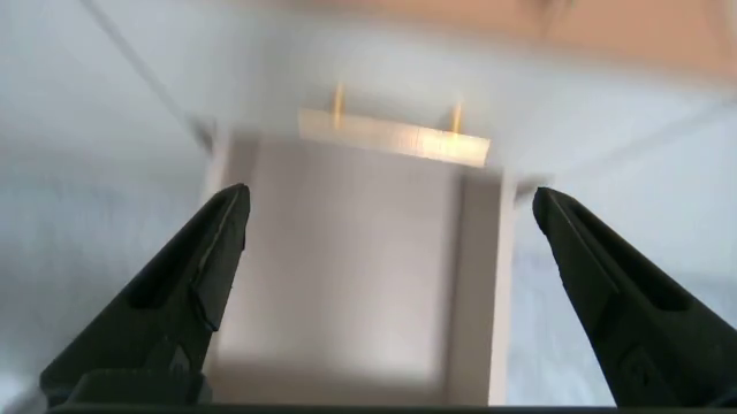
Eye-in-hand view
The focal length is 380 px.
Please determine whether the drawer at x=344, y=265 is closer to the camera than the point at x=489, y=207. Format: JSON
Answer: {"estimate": false}
